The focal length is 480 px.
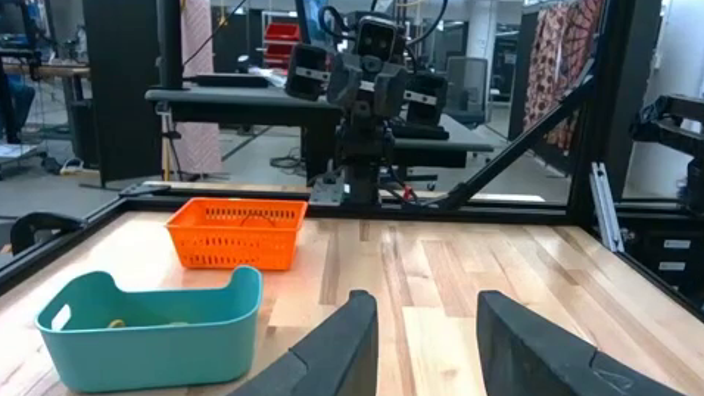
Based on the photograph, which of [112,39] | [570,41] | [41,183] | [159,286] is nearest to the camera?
[159,286]

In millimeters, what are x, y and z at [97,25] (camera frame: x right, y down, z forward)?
(-1766, -1198, 3522)

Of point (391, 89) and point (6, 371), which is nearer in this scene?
point (6, 371)

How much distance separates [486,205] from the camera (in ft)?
2.626

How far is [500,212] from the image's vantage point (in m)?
0.762

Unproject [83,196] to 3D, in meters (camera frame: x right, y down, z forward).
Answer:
(-1.958, -0.005, 3.624)

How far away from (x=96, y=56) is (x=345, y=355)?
13.271 feet

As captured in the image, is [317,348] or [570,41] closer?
[317,348]

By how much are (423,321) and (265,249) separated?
203mm

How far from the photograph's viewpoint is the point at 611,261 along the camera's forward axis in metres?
0.619

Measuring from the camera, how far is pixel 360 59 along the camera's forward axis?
0.574 m

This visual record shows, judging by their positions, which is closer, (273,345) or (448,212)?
(273,345)

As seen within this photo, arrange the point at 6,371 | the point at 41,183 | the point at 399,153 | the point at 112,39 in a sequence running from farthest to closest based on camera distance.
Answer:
the point at 41,183 > the point at 112,39 > the point at 399,153 > the point at 6,371

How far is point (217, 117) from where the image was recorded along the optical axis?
1.114 metres

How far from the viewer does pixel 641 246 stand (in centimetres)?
75.8

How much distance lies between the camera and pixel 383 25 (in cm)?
58.3

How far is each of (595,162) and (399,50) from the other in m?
0.373

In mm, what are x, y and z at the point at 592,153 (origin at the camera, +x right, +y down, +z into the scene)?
(381, -70, 732)

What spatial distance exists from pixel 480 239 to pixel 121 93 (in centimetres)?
358.6

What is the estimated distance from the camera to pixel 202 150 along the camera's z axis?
12.606 ft

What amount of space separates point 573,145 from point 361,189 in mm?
351

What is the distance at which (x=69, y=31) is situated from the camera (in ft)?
15.080

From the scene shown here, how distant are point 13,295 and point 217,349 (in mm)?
284
